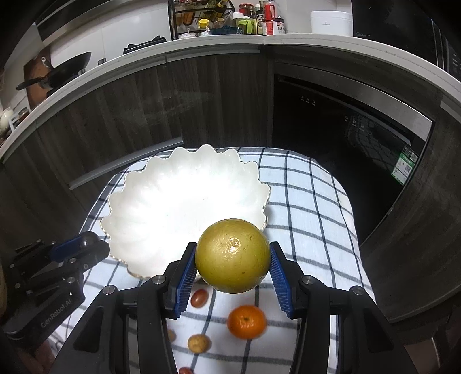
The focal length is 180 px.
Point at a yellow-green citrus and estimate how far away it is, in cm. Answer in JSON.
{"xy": [232, 254], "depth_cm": 8.6}
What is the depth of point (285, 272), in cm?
7.8
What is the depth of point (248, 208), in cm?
29.3
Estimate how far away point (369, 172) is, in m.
0.36
